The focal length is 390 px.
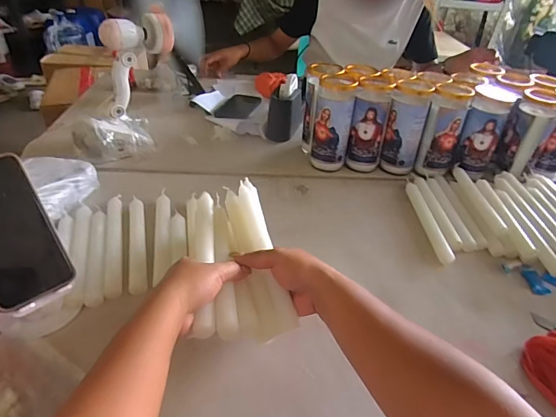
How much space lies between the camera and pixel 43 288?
1.491ft

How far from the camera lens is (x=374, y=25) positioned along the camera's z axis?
130.3cm

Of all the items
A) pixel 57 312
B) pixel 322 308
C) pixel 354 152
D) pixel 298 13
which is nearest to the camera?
pixel 322 308

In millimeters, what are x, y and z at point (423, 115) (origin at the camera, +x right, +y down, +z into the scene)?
(291, -185, 766)

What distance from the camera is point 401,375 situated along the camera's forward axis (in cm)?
33.2

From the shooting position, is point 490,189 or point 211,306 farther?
point 490,189

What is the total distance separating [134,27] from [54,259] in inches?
18.88

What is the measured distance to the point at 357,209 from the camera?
2.355 feet

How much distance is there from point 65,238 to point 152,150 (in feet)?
0.962

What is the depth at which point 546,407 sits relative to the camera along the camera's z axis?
43.5 centimetres

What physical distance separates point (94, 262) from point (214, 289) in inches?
9.42

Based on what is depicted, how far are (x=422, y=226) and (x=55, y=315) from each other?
0.553 m

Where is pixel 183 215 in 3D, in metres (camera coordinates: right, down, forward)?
(-0.154, 0.012, 0.655)

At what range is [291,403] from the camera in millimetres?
427

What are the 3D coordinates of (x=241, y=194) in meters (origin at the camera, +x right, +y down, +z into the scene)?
(-0.050, -0.020, 0.546)

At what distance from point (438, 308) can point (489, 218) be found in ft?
0.730

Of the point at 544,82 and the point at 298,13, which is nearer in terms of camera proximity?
the point at 544,82

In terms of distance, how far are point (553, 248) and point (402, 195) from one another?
0.254m

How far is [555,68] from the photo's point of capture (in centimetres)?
198.2

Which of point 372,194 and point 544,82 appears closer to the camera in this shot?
point 372,194

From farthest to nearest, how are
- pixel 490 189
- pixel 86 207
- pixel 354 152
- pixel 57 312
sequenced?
pixel 354 152, pixel 490 189, pixel 86 207, pixel 57 312

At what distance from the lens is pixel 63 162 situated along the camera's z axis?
69.6 cm

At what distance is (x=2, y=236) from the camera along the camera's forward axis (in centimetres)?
44.1
